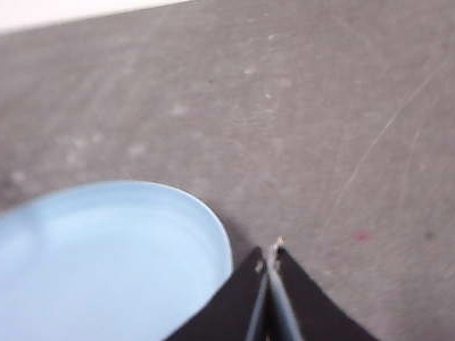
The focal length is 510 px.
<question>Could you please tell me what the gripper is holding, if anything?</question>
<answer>Nothing that can be seen.</answer>
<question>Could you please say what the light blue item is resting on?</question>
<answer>A scuffed greyish-brown surface.</answer>
<question>how far ahead of the gripper tips is the plate at column 89, row 276 along its axis
(Unit: inches)</question>
<answer>approximately 5.9 inches</answer>
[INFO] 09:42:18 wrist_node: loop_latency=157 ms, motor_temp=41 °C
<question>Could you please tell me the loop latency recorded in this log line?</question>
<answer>The recorded loop latency is 157 ms.</answer>
<question>What is the lateral distance, with direction, from the gripper tips to the plate at column 89, row 276 in inches?</question>
<answer>left: 4.3 inches</answer>
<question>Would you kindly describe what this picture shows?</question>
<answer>A slightly blurry close view shows a smooth, light blue, round-edged object on a worn, greyish-brown surface, with dark gripper fingers at the bottom edge.</answer>
